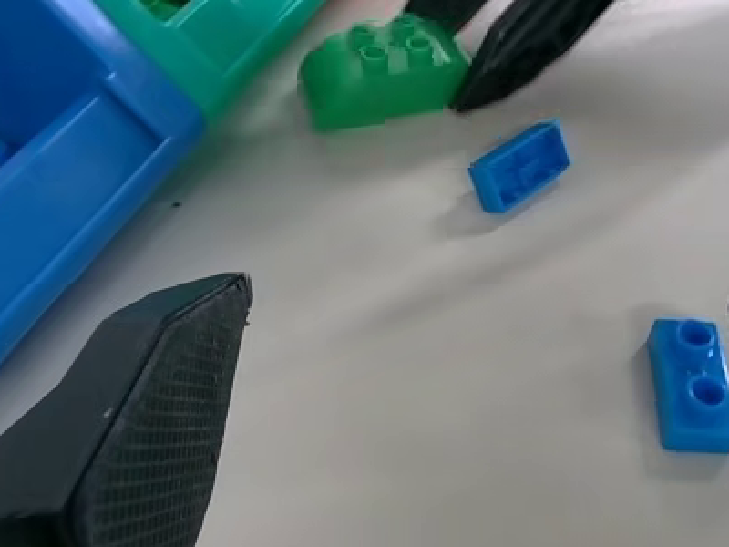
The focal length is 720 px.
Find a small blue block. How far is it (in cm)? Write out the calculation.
Pixel: (691, 381)
Opposite edges: (685, 320), (703, 452)
Apparent span = √((703 − 685)² + (452 − 320)²) = 133 px
True span ≈ 3.2 cm
Distance = focal length × true span / apparent span = 720 × 3.2 / 133 = 17.3 cm
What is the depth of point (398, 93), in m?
0.238
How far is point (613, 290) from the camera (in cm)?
19.3
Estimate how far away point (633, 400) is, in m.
0.170
